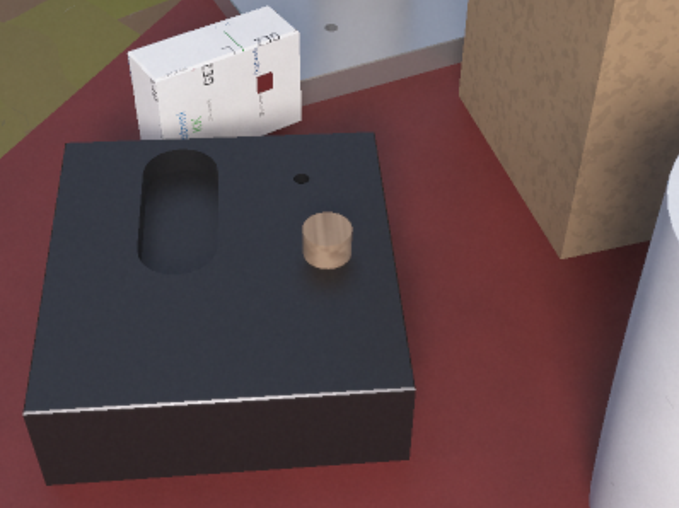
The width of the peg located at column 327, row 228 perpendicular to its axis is 14 millimetres.
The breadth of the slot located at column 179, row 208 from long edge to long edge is 23 millimetres.
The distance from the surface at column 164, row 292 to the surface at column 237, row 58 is 107 millimetres.
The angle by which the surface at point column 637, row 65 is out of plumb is 0°.
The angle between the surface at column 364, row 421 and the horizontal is 90°.
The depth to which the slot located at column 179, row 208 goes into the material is 9 millimetres.
